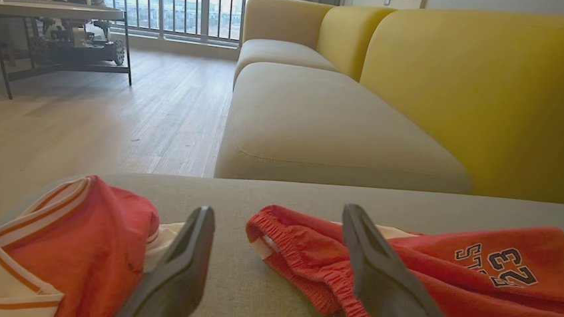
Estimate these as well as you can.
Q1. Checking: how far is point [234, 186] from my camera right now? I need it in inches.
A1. 17.6 in.

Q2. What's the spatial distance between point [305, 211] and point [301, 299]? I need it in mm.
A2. 143 mm.

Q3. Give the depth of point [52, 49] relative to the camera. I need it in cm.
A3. 241.6 cm.

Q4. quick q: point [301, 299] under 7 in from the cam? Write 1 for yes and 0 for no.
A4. 0

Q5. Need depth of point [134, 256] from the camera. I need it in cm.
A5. 23.4 cm.

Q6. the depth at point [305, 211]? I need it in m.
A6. 0.400 m.

